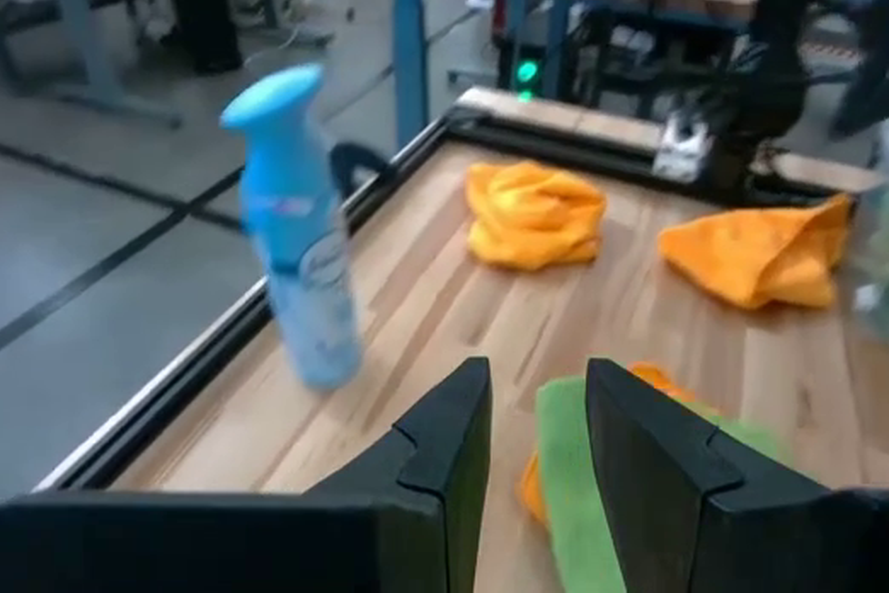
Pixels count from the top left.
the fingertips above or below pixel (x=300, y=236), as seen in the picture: below
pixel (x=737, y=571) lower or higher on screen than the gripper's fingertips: lower
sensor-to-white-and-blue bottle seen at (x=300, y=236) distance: 345 millimetres
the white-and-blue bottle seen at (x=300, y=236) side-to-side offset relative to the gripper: left: 132 millimetres
